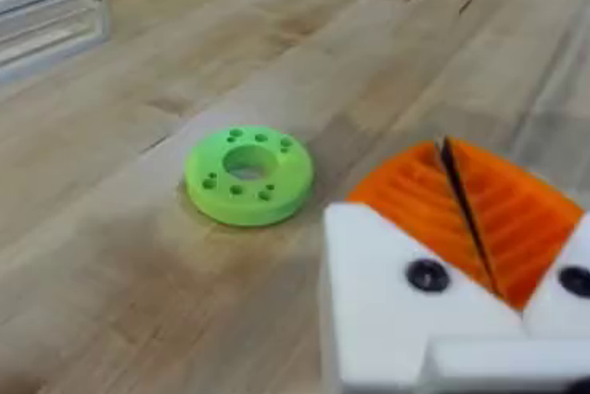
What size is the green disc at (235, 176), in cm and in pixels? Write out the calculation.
Actual size ~ 8.4 cm
Edge pixels: (185, 176), (311, 176)
Apparent size = 311 - 185 = 126 px
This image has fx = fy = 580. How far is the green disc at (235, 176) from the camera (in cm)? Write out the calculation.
Distance from the camera = focal length * actual size / apparent size = 580 * 8.4 / 126 = 38.7 cm
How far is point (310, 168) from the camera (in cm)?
40.1
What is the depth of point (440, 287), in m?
0.113
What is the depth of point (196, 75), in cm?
52.0
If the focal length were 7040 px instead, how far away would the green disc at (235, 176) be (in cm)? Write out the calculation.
Distance from the camera = focal length * actual size / apparent size = 7040 * 8.4 / 126 = 469.3 cm
